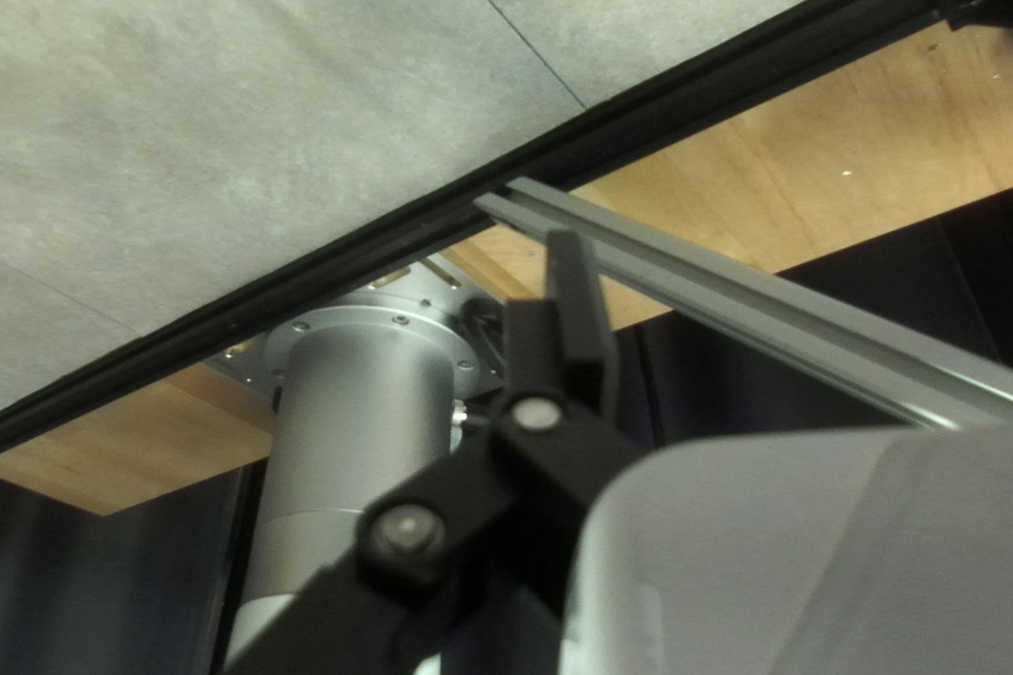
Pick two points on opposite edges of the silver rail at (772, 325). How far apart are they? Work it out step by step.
Physical span ≈ 2.2 cm
Edge pixels: (762, 350), (790, 281)
Span in the image = √((790 - 762)² + (350 - 281)²) = 74 px
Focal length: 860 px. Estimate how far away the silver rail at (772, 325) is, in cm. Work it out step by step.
Distance from the camera = focal length × physical span / span in the image = 860 × 2.2 / 74 = 25.6 cm
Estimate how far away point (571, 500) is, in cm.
8.1
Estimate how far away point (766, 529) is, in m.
0.074
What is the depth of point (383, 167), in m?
0.385
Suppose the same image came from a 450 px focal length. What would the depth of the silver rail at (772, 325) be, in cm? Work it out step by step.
Distance from the camera = focal length × physical span / span in the image = 450 × 2.2 / 74 = 13.4 cm
